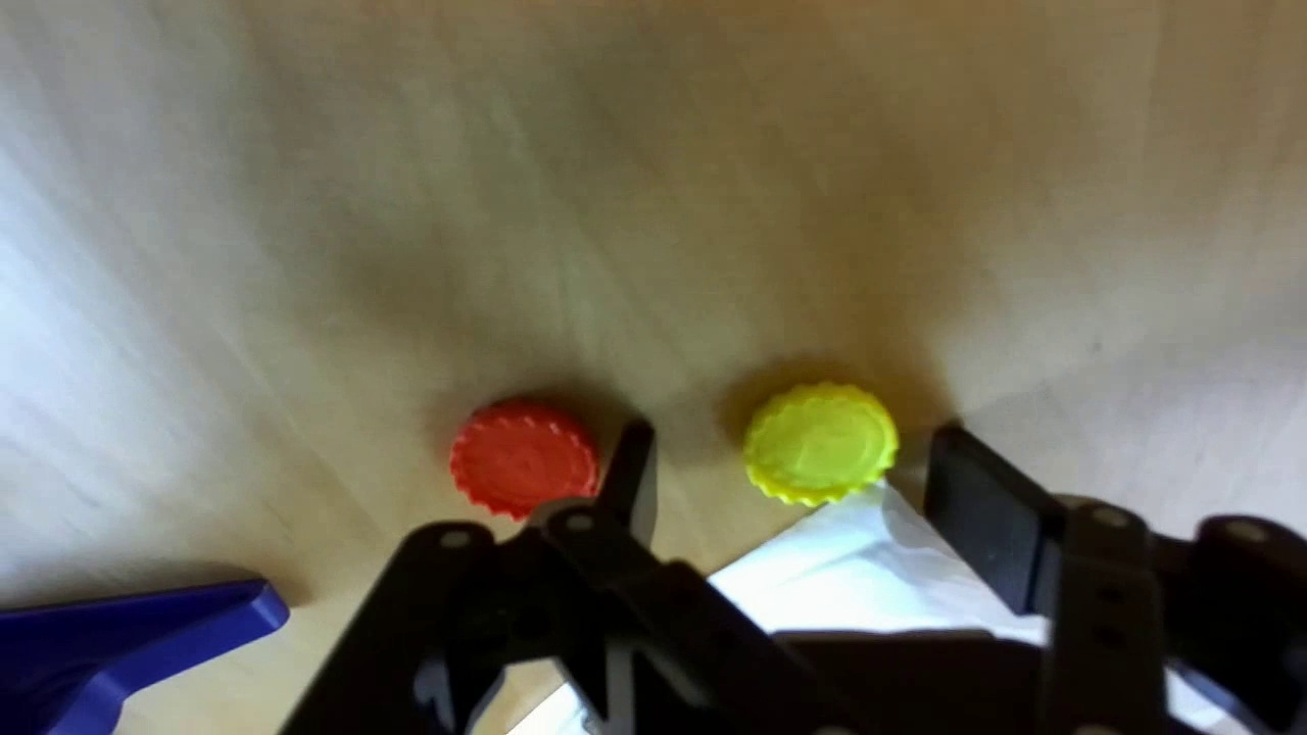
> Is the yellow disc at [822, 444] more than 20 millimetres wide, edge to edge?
Yes.
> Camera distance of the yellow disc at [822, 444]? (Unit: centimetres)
16 centimetres.
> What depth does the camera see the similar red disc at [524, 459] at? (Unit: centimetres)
16 centimetres.
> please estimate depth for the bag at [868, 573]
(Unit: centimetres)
17 centimetres.
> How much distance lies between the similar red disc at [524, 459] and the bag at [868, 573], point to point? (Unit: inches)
3 inches.
